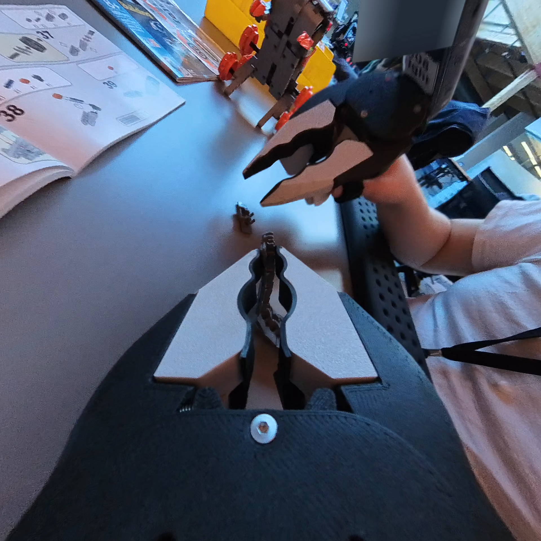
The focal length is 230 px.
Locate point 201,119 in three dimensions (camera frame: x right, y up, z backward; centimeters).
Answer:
(-8.2, 18.0, -27.0)

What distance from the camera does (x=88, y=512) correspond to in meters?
0.04

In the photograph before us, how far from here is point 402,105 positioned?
19.2 cm

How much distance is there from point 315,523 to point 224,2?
27.16 inches

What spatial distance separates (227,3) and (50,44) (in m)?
0.42

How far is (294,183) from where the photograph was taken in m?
0.19

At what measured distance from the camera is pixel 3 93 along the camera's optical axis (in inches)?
5.44

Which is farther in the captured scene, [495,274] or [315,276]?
[495,274]

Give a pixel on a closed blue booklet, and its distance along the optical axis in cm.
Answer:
(164, 38), 30.5 cm

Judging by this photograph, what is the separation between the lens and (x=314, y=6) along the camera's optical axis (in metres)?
0.27

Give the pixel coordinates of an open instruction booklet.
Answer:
(67, 96)

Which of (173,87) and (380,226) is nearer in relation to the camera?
(173,87)

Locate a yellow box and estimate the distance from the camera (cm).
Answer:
(234,20), 45.1 cm

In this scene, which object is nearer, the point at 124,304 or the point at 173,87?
the point at 124,304

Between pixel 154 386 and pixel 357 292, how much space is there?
0.26 metres

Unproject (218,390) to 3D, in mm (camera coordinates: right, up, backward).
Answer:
(-16, -37, -70)

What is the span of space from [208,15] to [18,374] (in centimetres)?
66.1

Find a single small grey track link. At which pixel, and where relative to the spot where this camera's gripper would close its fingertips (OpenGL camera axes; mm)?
(244, 216), offset (-24, 37, -66)

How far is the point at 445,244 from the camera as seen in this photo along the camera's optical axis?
37.7cm

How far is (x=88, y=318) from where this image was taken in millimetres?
116

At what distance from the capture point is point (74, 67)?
0.19 meters
